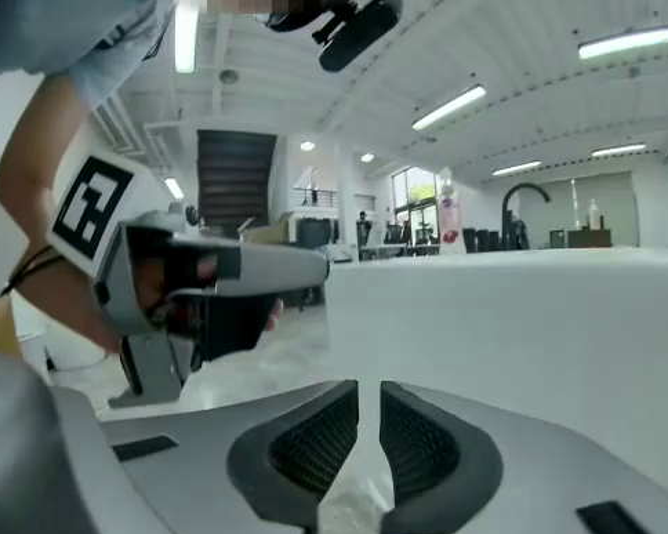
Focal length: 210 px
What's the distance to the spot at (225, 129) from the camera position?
2.67 m.
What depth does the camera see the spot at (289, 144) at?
3.18 m.
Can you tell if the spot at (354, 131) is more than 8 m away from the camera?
No.
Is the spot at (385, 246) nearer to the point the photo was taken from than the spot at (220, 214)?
Yes.
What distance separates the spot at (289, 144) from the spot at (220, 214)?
2.08 m.
